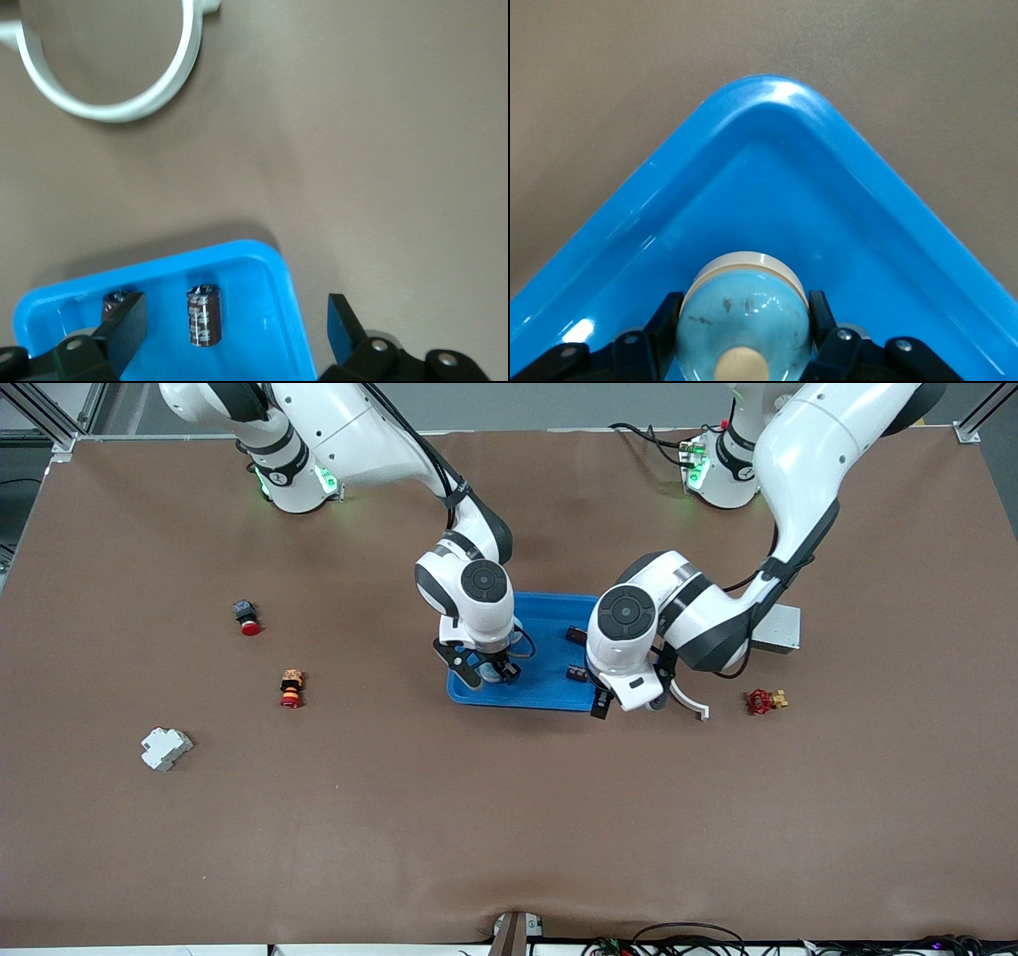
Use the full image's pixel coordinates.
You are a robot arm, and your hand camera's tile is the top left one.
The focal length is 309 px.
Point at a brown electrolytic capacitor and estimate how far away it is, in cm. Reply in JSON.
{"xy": [203, 316], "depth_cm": 24.2}
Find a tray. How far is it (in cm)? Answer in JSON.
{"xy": [266, 286], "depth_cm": 28.2}
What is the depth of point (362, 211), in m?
0.27
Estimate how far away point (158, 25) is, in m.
0.28
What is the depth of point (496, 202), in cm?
25.7
